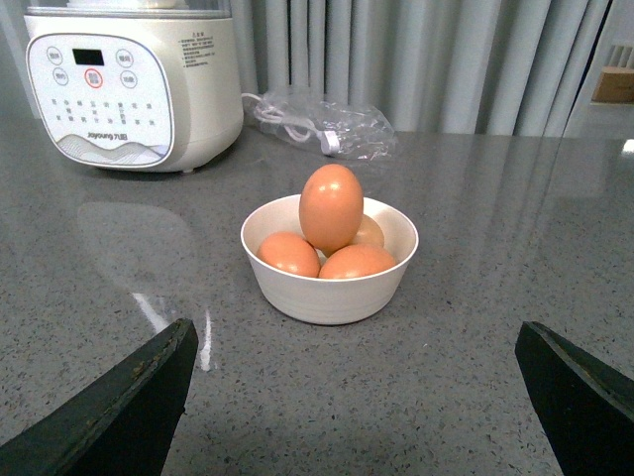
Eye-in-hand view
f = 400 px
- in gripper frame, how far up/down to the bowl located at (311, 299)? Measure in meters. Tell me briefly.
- Move the gripper 0.078 m down.
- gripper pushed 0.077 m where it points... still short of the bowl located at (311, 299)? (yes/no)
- Yes.
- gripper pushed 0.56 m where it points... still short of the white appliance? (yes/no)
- No.
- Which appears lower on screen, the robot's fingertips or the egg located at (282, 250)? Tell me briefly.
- In the picture, the robot's fingertips appear lower than the egg located at (282, 250).
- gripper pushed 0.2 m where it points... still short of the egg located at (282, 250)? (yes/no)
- No.
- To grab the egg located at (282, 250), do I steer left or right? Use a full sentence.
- To reach the egg located at (282, 250), the hand has to go left.
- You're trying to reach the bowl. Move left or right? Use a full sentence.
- Aligning the TCP with the bowl requires a shift to the left.
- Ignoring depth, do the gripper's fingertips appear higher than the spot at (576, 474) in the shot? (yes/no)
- Yes.
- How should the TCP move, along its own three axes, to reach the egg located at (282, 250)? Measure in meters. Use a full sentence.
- Move the gripper 0.031 m to the left, 0.064 m down and 0.146 m forward.
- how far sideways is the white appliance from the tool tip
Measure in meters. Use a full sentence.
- The left/right displacement of the white appliance relative to the tool tip is 0.191 m to the left.
